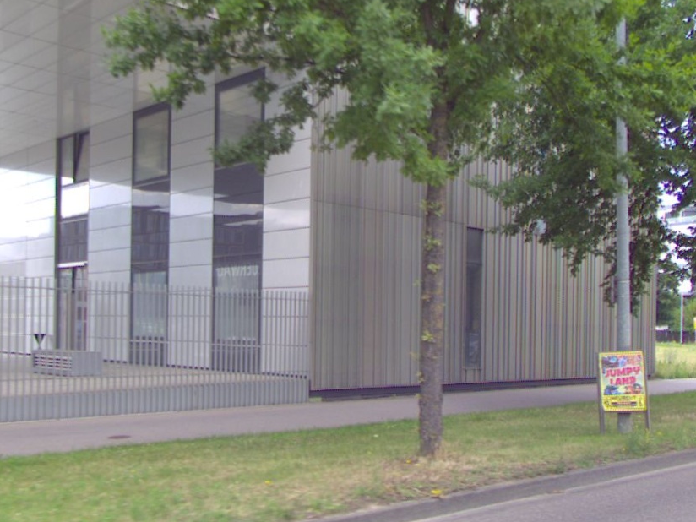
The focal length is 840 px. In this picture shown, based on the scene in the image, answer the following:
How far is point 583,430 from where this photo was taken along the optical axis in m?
13.6

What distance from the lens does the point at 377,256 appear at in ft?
63.1

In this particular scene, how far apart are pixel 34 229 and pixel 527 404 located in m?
16.7

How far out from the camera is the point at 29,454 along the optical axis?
9.50 metres

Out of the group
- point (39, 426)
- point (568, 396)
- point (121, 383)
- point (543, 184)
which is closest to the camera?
point (39, 426)

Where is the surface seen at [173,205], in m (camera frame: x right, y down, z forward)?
(-4.48, -1.37, 21.22)

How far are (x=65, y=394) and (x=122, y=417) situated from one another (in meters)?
1.00

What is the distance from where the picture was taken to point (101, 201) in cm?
2368

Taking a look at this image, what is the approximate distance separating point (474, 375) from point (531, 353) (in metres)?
2.72

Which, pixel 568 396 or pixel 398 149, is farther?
pixel 568 396

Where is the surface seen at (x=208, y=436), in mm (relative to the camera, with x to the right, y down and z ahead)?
(-1972, 2381, 11580)

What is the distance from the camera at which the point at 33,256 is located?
26.5 metres

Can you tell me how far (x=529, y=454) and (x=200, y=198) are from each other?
41.2 feet

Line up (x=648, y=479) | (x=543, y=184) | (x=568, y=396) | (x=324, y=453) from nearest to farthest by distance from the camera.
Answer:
1. (x=648, y=479)
2. (x=324, y=453)
3. (x=543, y=184)
4. (x=568, y=396)

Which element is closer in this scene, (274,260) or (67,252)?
(274,260)

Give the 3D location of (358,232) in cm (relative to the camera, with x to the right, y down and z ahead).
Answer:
(20, -59, 1885)

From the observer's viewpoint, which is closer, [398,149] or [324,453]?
[398,149]

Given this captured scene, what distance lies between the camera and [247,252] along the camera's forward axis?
19151 millimetres

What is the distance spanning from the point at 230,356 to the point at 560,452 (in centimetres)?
1071

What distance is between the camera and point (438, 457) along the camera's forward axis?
9.25 metres

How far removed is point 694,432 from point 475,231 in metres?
10.2

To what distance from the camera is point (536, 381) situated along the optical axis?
23952mm

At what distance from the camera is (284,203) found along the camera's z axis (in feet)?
60.4
